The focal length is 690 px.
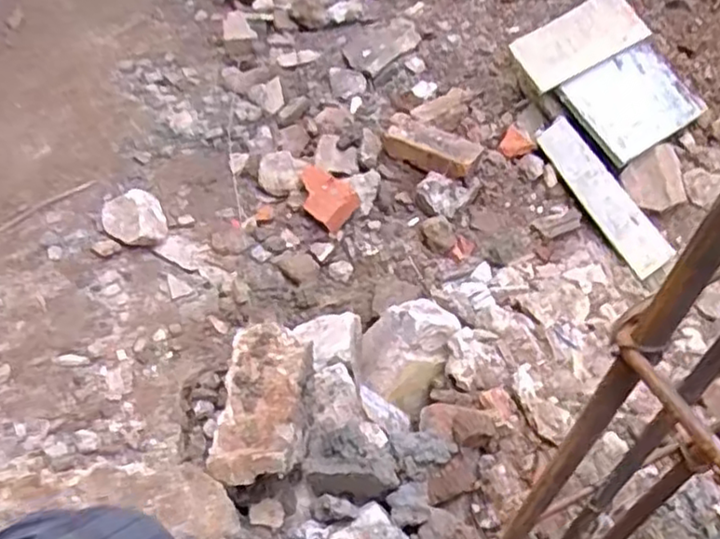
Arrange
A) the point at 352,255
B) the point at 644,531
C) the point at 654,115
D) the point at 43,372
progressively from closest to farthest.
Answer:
1. the point at 644,531
2. the point at 43,372
3. the point at 352,255
4. the point at 654,115

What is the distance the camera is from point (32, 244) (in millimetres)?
1031

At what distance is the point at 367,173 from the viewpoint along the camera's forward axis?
1173mm

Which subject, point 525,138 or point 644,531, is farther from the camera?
point 525,138

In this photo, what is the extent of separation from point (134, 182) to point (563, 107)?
72.5cm

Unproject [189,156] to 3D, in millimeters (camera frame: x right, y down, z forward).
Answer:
(-299, -197, 1214)

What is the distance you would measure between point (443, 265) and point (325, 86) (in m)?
0.442

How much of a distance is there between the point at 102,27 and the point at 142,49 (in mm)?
97

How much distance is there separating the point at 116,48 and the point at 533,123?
0.790m

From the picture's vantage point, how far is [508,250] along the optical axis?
114.4cm

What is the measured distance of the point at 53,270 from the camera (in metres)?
1.010

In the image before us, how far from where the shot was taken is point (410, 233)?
1.145m

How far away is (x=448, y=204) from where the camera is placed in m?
1.159

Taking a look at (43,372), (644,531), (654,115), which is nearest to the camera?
(644,531)

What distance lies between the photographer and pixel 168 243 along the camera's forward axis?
1066mm

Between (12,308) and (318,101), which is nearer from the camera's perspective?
(12,308)

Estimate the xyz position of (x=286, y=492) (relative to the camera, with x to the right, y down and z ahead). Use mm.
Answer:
(-94, 286, 876)

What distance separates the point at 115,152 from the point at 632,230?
886mm

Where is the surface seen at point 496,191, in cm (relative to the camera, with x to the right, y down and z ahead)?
(23.0, -13.1, 118.3)

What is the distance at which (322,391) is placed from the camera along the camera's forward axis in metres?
0.932

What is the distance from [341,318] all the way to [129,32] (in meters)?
0.795

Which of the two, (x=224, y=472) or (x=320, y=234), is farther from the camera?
(x=320, y=234)

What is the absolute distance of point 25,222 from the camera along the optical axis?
1.061 m
